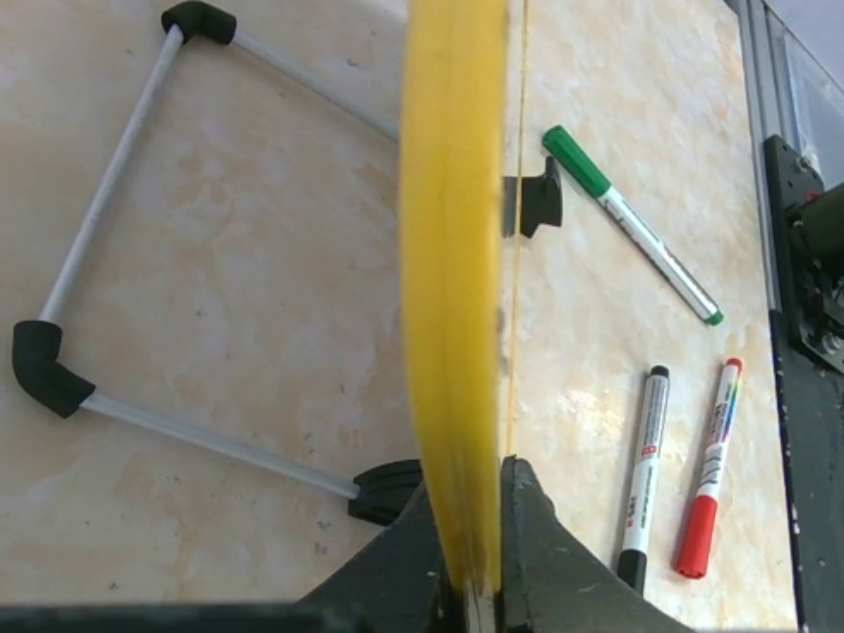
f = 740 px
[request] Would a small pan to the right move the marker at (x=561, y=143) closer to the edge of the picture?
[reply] No
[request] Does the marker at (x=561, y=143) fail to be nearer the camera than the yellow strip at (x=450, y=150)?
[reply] Yes
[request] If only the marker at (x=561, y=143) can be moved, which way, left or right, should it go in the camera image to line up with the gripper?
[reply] Left
